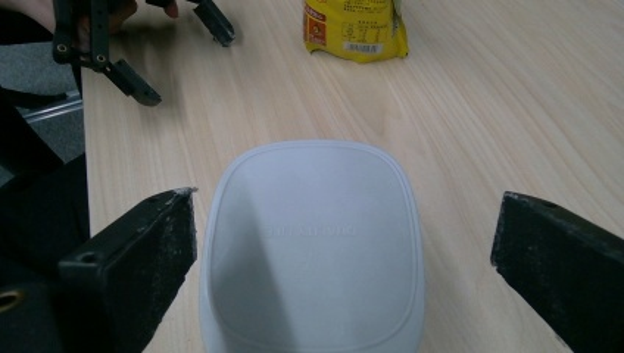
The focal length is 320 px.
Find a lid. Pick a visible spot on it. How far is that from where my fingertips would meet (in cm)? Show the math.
Where the fingertips would meet: pixel (336, 195), depth ≈ 11.2 cm
Lid: pixel (312, 286), depth ≈ 11.3 cm
Forward = object depth - fingertip depth = 11.3 - 11.2 = 0.1 cm
Right of the fingertips ≈ -0.8 cm
Down from the fingertips ≈ 3.2 cm
Total distance = sqrt(forward^2 + right^2 + down^2) = sqrt(0.1^2 + (-0.8)^2 + 3.2^2) = 3.3 cm
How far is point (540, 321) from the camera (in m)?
0.195
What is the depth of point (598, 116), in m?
0.256
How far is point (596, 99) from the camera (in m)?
0.264
